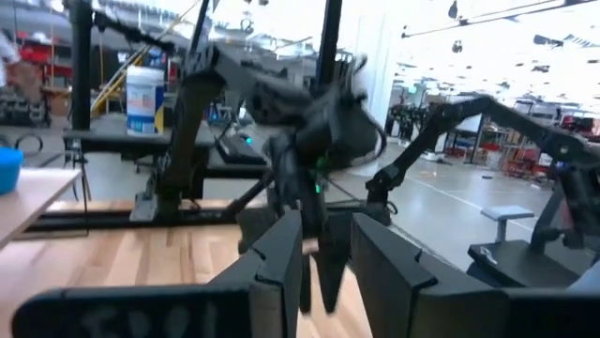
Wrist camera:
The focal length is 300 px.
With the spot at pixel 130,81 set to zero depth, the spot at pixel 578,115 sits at 3.713 metres.
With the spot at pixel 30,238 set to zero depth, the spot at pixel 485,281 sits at 0.680 metres.
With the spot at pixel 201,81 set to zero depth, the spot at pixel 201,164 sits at 0.569 metres.
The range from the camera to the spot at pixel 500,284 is 1.230 metres.
